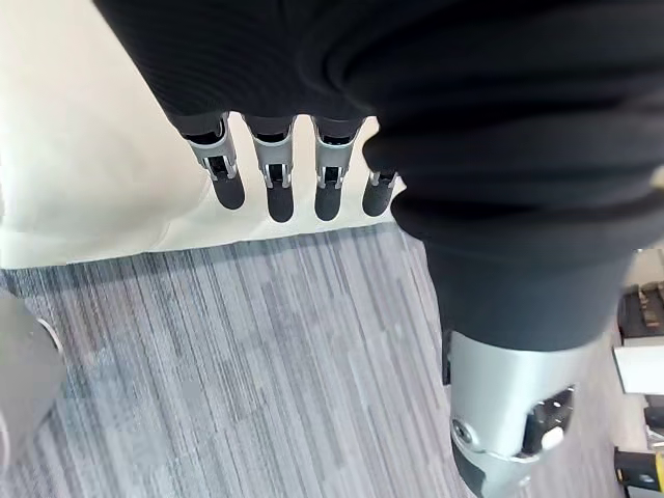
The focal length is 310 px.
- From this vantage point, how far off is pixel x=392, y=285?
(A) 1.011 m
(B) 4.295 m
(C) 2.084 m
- (A) 1.011 m
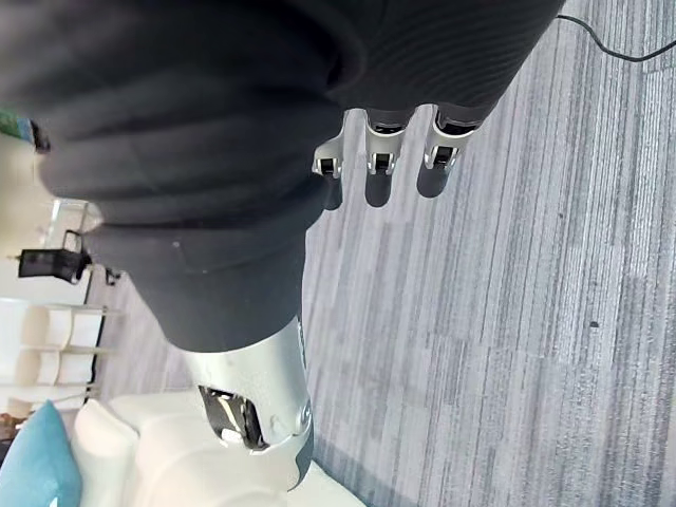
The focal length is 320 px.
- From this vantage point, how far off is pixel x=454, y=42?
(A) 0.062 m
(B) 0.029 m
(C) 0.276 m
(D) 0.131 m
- (A) 0.062 m
